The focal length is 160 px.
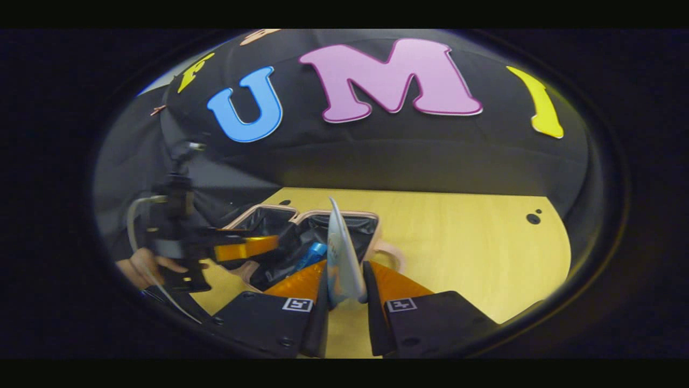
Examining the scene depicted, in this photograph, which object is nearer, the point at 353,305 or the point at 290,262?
the point at 353,305

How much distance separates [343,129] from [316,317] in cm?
42.4

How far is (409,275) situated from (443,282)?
7.5 centimetres

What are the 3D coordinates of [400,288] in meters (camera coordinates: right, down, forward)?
(0.037, 0.060, 0.089)

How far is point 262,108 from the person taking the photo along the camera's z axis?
339 mm

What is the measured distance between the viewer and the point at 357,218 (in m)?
0.38

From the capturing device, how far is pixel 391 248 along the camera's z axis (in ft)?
1.01

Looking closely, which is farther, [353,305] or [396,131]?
[396,131]

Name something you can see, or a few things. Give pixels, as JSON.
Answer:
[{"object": "tube", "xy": [341, 258]}]

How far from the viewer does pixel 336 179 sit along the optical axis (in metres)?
0.56

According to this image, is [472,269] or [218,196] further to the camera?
[218,196]

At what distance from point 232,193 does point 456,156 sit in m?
0.92

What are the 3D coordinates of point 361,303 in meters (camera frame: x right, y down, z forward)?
(0.011, 0.070, 0.085)

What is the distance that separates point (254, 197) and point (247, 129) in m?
0.43

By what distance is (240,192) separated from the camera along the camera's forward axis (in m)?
0.69

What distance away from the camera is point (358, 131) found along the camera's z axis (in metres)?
0.37

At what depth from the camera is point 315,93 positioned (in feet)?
0.96

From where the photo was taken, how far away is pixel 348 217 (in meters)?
0.39
